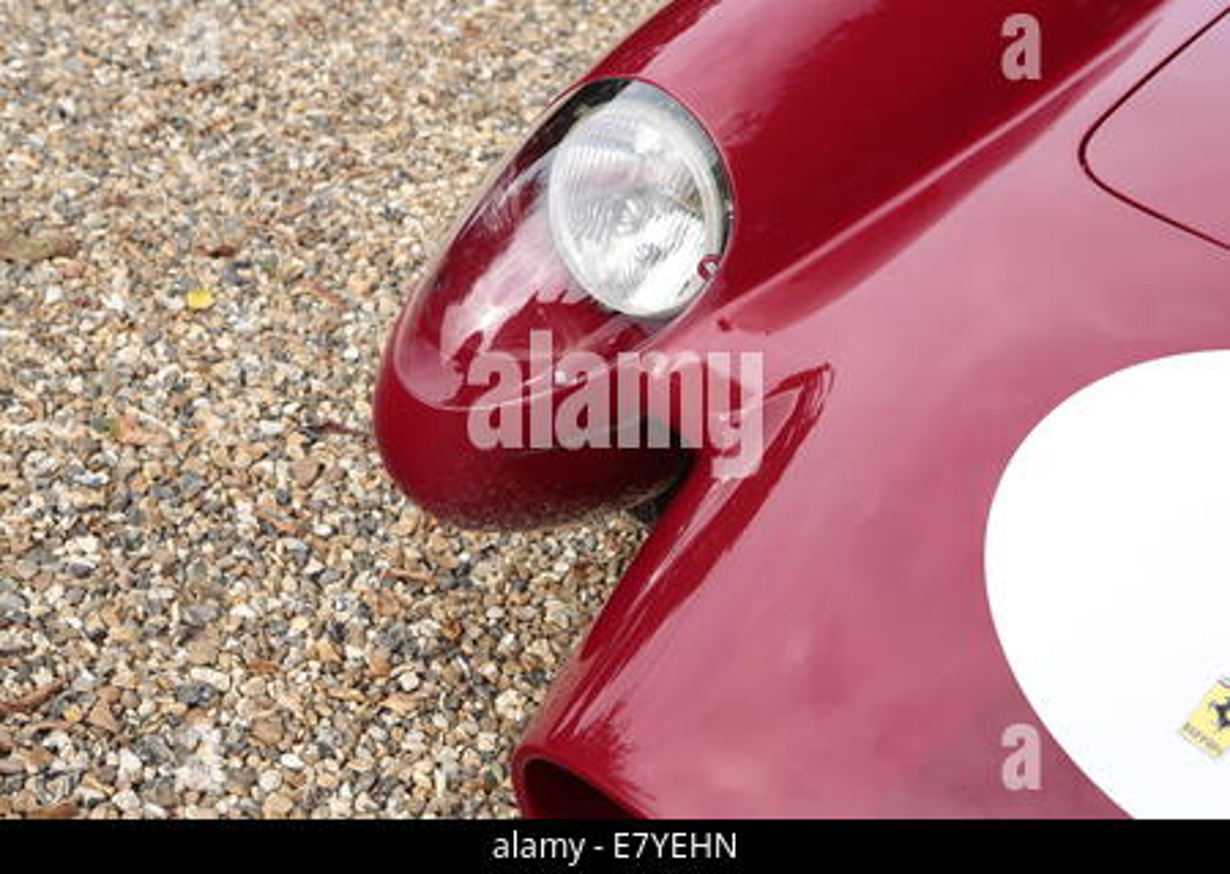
(1) Find the distance between the headlight bezel and the camera. (in feet)
Solution: Its depth is about 5.5 ft.
(2) What distance is the headlight lens from the camera at? (in feet)
Solution: Its depth is about 5.5 ft.
(3) From where this photo was taken, how far away is point x=575, y=151? (in feet)
Solution: 5.6 ft.
(4) Find the depth of point x=1184, y=118. (in feet)
Solution: Depth: 5.5 ft.
